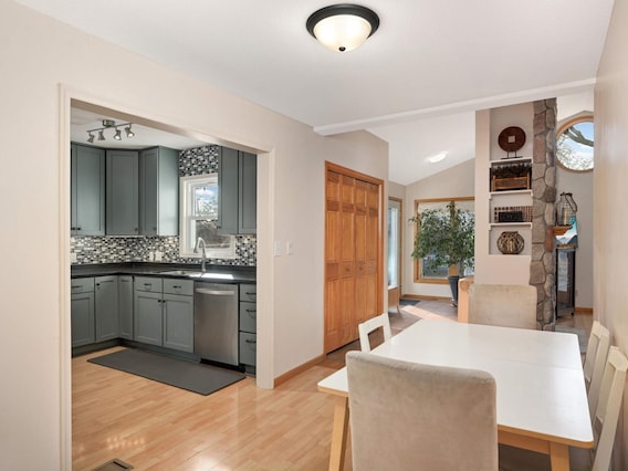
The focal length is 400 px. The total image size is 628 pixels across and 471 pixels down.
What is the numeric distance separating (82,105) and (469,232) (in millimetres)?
6680

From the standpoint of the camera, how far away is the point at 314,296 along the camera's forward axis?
406 centimetres

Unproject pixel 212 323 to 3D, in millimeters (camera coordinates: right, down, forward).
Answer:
(-1012, 880, 3996)

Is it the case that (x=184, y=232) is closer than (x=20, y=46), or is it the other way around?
(x=20, y=46)

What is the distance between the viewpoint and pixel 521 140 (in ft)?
15.3

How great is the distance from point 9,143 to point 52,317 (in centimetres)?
85

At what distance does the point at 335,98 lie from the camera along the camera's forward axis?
124 inches

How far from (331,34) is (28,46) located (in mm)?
1438

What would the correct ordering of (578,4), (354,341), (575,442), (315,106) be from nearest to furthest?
(575,442), (578,4), (315,106), (354,341)

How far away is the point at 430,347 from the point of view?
210 centimetres

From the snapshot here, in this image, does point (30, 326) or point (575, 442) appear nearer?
point (575, 442)

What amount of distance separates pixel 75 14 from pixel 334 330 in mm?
3570

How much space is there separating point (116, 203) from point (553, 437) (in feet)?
17.2

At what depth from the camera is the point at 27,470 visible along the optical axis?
1.86m

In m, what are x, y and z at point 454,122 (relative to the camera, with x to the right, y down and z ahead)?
(2.04, -1.64, 5.75)

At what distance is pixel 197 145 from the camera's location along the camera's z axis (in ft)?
16.4

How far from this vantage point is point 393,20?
198 cm

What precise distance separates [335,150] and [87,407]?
3.28 metres

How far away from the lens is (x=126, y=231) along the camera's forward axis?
16.9 ft

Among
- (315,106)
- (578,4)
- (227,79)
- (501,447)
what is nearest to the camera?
(578,4)

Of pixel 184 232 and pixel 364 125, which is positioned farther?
pixel 184 232

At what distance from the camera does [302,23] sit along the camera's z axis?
203 cm

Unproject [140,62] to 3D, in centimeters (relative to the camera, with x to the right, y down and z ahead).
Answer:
(-105, -105, 242)
